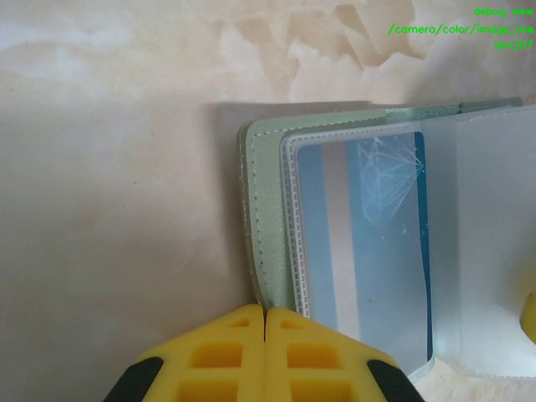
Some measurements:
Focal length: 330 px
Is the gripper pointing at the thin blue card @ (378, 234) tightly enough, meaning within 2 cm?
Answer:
No.
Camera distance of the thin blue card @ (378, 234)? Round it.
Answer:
10 cm.
